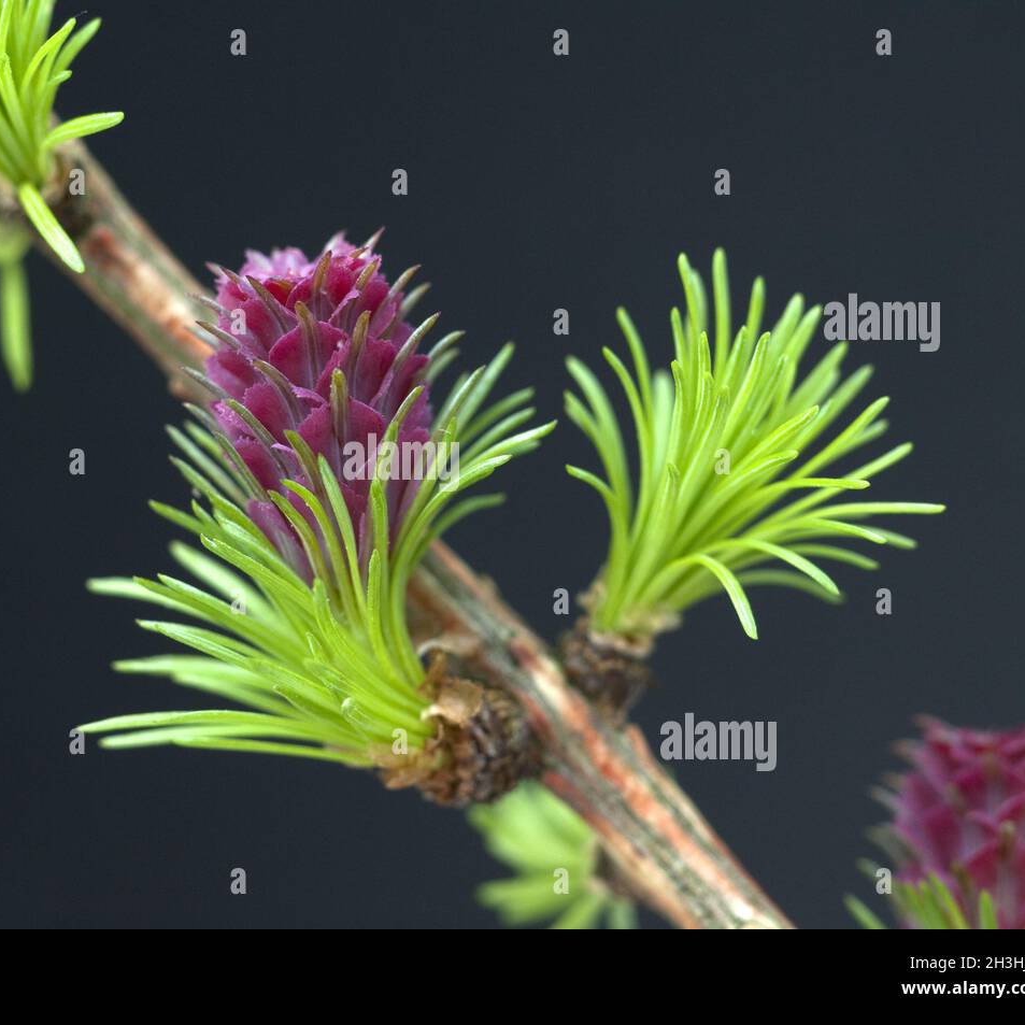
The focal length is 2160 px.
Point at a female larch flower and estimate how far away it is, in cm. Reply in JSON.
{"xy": [327, 534], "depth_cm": 9.2}
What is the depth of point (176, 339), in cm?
10.4
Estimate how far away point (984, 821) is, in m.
0.103
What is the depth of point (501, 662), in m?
0.104
